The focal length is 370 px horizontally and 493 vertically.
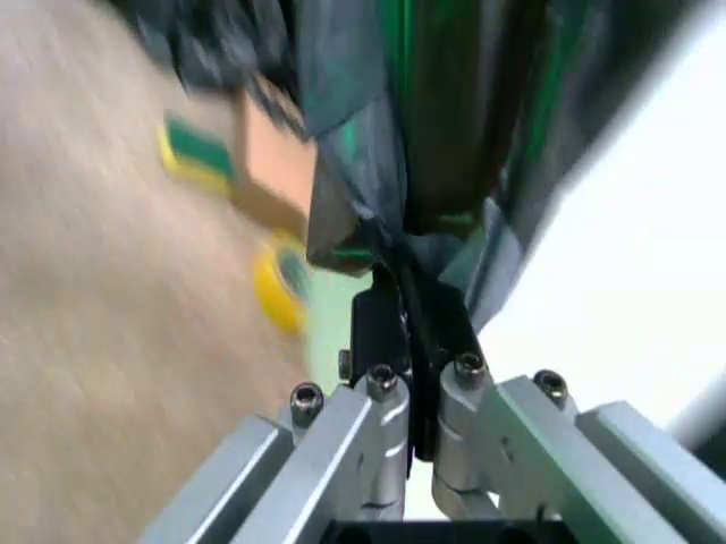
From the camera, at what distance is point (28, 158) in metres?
0.434

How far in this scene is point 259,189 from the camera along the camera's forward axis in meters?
0.617

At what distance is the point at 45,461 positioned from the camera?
0.314 m

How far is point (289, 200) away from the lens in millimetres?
643

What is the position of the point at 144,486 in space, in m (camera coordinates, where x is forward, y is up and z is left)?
(0.353, -0.153, 0.206)

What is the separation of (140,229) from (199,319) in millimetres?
122

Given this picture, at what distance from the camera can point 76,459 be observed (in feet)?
1.077

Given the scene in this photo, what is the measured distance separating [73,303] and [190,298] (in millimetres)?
130

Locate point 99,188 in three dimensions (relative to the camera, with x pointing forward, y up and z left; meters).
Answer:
(0.480, 0.085, 0.339)

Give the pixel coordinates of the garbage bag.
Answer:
(342, 137)

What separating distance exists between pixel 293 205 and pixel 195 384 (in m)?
0.292

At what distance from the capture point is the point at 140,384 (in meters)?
0.396

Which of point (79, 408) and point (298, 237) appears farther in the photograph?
point (298, 237)

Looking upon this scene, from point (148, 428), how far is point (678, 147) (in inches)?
23.94

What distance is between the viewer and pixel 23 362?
0.336 meters

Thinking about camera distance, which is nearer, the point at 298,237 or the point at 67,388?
the point at 67,388

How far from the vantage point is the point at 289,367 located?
55.3cm
